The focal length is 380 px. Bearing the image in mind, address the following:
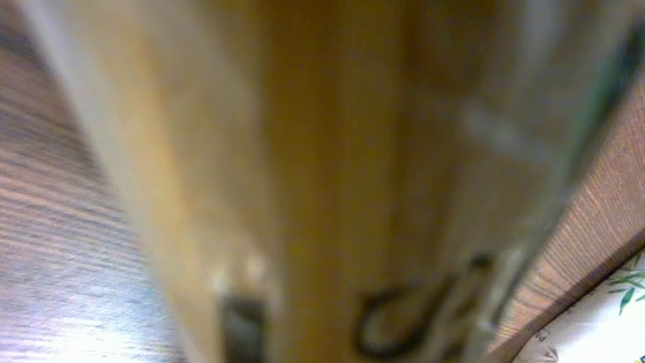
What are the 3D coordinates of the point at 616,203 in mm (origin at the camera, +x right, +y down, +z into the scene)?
(171, 13, 217)

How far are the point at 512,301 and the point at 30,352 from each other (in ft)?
0.752

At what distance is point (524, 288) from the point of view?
0.724ft

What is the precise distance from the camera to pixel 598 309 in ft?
0.856

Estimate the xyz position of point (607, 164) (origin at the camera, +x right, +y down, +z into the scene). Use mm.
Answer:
(139, -8, 182)

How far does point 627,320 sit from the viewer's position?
252 mm

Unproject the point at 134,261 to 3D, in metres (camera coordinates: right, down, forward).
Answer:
(-0.048, 0.020, 0.096)

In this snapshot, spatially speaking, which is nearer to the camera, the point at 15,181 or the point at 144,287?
the point at 15,181

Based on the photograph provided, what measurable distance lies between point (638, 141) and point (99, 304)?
9.49 inches

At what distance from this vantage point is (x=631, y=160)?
7.70 inches

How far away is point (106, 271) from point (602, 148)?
204 millimetres

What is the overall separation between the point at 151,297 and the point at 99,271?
0.017 metres

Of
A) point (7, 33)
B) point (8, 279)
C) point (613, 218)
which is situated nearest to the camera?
point (7, 33)

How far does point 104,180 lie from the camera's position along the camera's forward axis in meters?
0.082

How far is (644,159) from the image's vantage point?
20.2 centimetres

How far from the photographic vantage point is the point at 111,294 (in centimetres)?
9.8

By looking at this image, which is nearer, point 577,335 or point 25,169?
point 25,169

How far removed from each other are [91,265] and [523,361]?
0.958 ft

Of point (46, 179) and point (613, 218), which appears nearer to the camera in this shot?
point (46, 179)

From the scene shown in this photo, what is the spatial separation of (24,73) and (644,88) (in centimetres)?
21.4

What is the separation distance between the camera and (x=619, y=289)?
0.264 m

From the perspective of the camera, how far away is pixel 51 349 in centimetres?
9.9

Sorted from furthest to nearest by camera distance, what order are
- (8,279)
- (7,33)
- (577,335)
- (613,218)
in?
1. (577,335)
2. (613,218)
3. (8,279)
4. (7,33)
